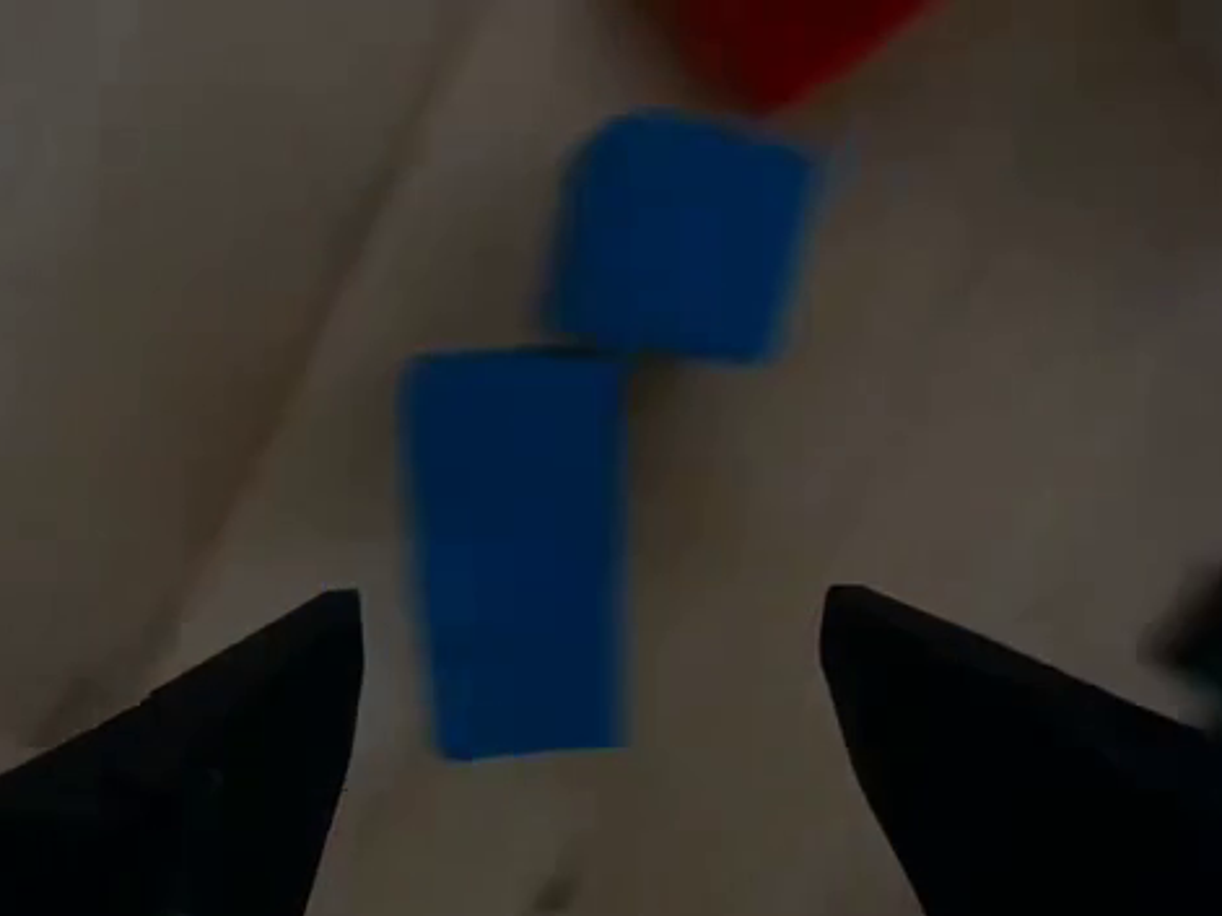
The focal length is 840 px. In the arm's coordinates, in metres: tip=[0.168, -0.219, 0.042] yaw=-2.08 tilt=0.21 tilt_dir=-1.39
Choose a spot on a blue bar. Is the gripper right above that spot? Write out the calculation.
Blue bar: pixel (515, 551)
Going straight down, the gripper lands at: (565, 572)
Gap right in the image ≈ -0.008 m
Gap up in the image ≈ 0.004 m
Image right, in the arm's axes = (cos(yaw), sin(yaw)) = (cos(-2.08), sin(-2.08)) = (-0.487, -0.873)
Image up, in the arm's axes = (-sin(yaw), cos(yaw)) = (0.873, -0.487)
Move = gap right × image right + gap up × image up = -0.008 × (-0.487, -0.873) + 0.004 × (0.873, -0.487) = (0.007, 0.005) m
Target = tip + move = (0.168, -0.219) + (0.007, 0.005) = (0.175, -0.214) m
Distance to move = √(0.007² + 0.005²) = 0.009 m
Lined up (within 0.02 m)? 0.009 < 0.02, so yes
